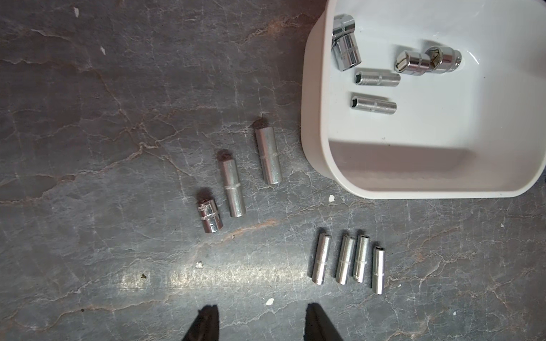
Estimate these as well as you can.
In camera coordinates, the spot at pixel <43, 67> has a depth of 6.7 inches.
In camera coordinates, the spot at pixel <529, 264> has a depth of 14.0 inches.
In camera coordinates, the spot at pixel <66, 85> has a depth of 6.9 inches.
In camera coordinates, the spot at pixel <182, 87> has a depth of 7.9 inches.
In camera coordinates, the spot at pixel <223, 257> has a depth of 8.6 inches.
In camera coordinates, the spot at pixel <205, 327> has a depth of 3.0 inches.
